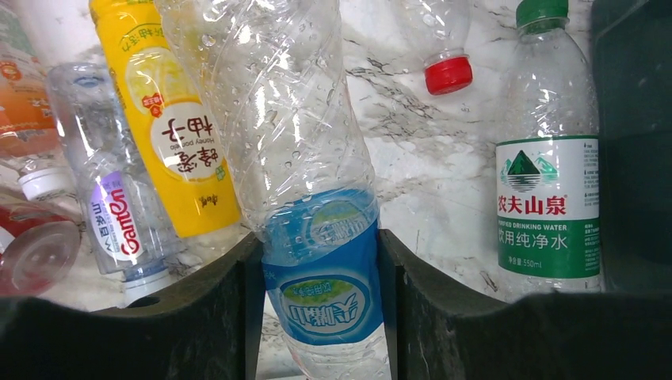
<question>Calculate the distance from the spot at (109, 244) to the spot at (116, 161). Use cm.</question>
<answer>6 cm</answer>
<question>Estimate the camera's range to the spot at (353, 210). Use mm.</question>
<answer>123 mm</answer>
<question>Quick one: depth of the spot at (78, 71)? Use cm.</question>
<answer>25 cm</answer>
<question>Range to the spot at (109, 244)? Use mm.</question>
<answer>239 mm</answer>
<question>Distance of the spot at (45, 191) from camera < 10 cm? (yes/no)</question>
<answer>No</answer>
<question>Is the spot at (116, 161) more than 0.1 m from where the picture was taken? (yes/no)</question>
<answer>Yes</answer>
